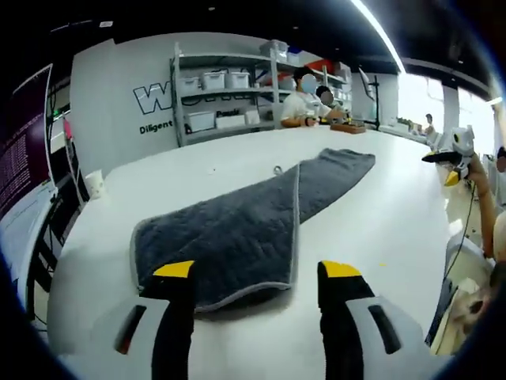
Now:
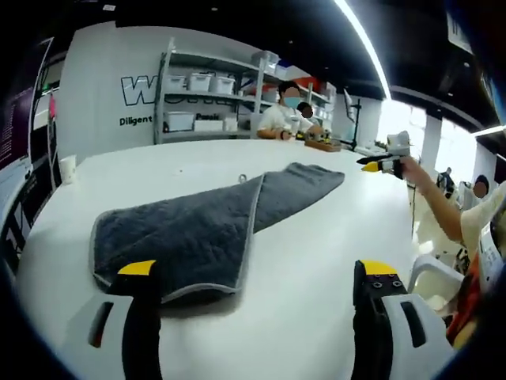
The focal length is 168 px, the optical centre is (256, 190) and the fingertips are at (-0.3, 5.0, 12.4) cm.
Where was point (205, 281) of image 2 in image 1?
[260, 280]
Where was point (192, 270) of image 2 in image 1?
[244, 269]
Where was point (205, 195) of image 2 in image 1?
[245, 191]
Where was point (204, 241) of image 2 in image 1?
[252, 239]
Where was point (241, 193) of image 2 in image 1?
[282, 186]
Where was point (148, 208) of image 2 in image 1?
[187, 212]
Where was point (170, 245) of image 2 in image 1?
[218, 247]
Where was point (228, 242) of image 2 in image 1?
[276, 238]
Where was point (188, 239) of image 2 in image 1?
[236, 239]
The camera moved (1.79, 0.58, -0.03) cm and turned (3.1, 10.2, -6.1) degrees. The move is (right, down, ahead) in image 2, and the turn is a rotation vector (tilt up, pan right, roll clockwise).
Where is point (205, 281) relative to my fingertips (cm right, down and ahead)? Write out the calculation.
In image 1: (260, 280)
Lens distortion: too large to triangulate
Depth: about 15.5 cm
Right of the camera: about -5.5 cm
Down from the camera: about 9.8 cm
Offset = (right, down, depth) - fingertips = (-5.5, 9.8, 15.5) - (-0.3, 5.0, 12.4) = (-5.2, 4.8, 3.1) cm
Is that point where the fingertips would close? no
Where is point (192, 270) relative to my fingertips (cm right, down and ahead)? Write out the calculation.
In image 1: (244, 269)
Lens distortion: too large to triangulate
Depth: about 16.4 cm
Right of the camera: about -7.2 cm
Down from the camera: about 9.0 cm
Offset = (right, down, depth) - fingertips = (-7.2, 9.0, 16.4) - (-0.3, 5.0, 12.4) = (-6.9, 4.0, 4.0) cm
Is that point where the fingertips would close? no
